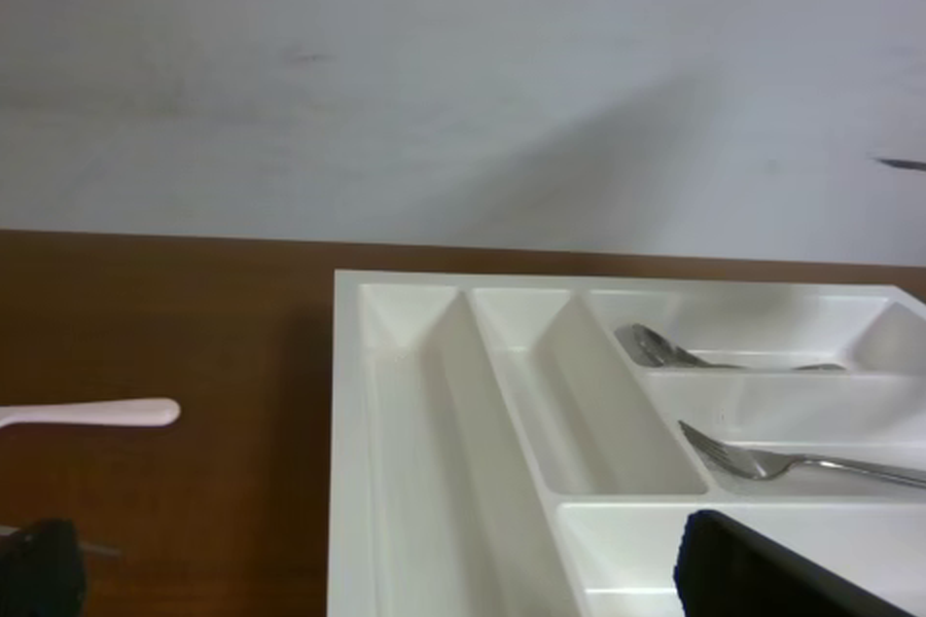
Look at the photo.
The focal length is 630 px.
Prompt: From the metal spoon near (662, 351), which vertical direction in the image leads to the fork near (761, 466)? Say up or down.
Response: Down.

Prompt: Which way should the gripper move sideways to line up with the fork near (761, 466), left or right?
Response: Right.

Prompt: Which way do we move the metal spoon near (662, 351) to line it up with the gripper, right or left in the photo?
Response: Left.

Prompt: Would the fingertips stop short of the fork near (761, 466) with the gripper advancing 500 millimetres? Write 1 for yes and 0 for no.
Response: 0

